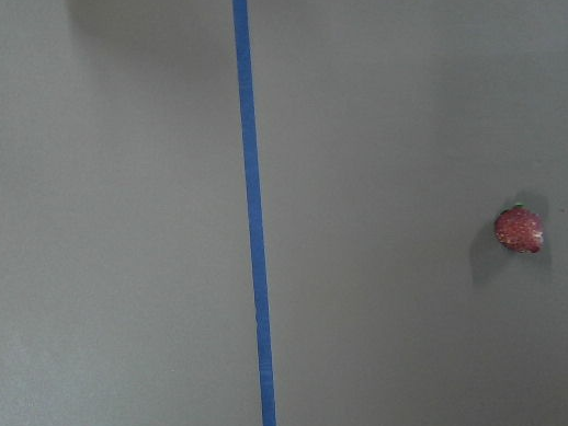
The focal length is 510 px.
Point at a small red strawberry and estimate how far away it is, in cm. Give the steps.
Pixel: (517, 227)
Endpoints: (509, 248), (532, 212)
Span in pixels = √((532 − 509)² + (248 − 212)²) = 43 px
Actual span ≈ 2.9 cm
Depth = focal length × actual span / span in pixels = 510 × 2.9 / 43 = 34.4 cm
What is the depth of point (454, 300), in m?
0.373
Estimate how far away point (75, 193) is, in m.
0.358
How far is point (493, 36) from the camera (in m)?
0.358
